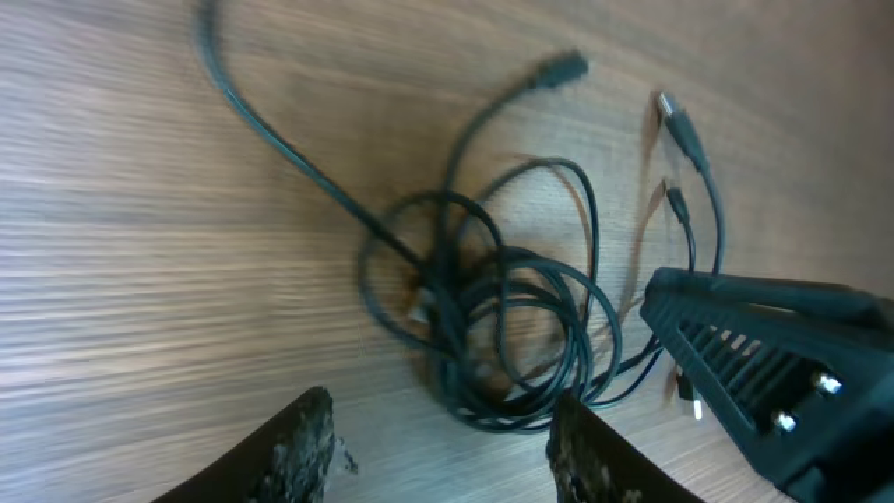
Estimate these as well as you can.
the small plug @ (563, 69) lateral side:
Right.
TCP to the small plug @ (563, 69) along tool axis:
15.2 centimetres.
